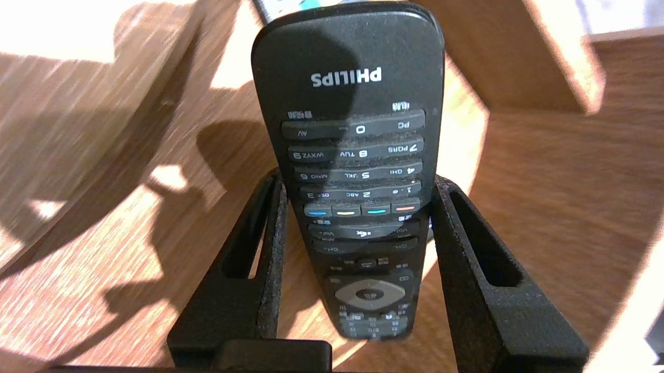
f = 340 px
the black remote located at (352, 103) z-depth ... 8 cm.
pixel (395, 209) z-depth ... 10 cm.
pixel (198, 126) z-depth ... 16 cm.
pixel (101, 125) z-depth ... 13 cm.
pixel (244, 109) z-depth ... 16 cm.
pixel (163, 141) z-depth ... 15 cm.
